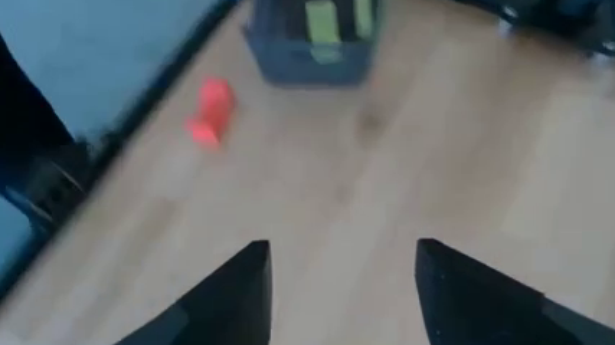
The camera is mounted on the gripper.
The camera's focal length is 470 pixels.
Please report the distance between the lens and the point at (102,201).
It's about 18.7 in away.

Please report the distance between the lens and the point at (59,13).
It's about 59.8 in away.

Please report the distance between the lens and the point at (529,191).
It's about 17.7 in away.

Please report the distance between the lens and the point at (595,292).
It's about 16.0 in away.

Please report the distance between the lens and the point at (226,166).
It's about 19.0 in away.

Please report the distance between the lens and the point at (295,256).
It's about 17.2 in away.

